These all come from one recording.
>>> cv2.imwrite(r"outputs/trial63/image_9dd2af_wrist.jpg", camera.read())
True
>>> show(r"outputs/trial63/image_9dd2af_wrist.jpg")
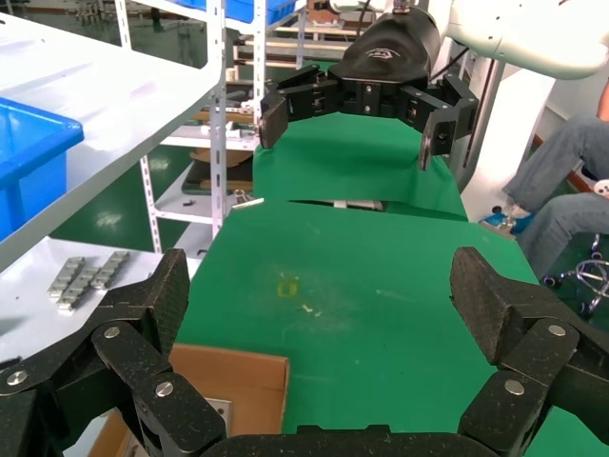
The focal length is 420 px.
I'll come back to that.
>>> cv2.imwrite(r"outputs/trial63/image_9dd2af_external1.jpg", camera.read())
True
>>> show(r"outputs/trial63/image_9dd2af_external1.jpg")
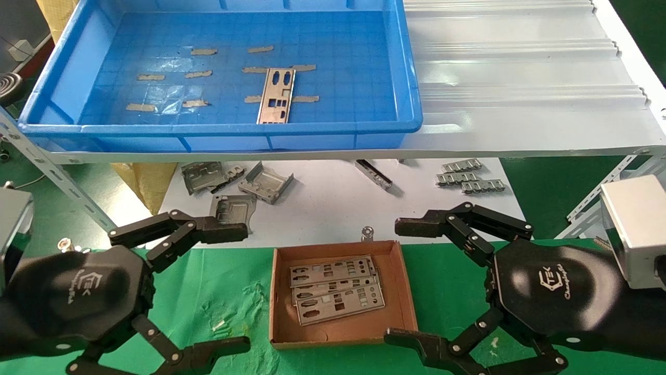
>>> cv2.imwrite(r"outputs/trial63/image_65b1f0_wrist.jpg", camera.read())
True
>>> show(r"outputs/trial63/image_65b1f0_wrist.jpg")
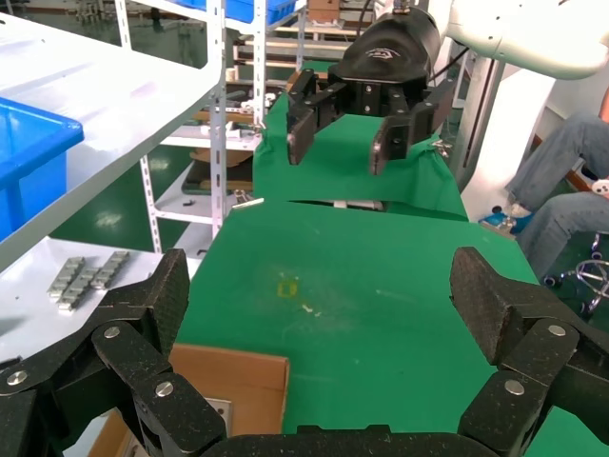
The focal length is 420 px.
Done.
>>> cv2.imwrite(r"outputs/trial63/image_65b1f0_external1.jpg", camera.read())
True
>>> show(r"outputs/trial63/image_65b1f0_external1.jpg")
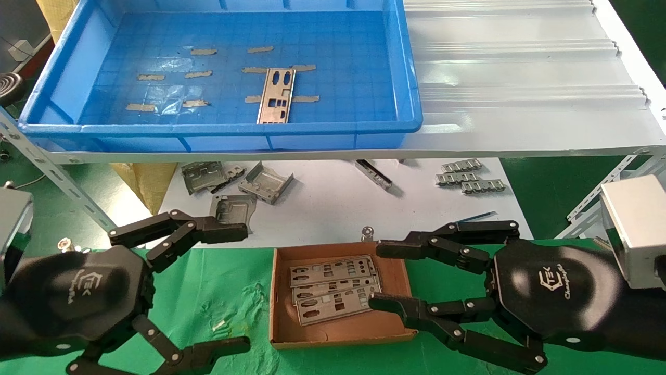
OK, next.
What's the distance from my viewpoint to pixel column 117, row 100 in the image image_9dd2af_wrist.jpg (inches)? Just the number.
21.8
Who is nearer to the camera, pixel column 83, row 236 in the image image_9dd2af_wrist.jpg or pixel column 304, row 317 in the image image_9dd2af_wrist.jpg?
pixel column 304, row 317 in the image image_9dd2af_wrist.jpg
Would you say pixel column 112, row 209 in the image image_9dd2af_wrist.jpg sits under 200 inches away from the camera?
Yes
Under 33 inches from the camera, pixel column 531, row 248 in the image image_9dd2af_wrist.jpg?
No
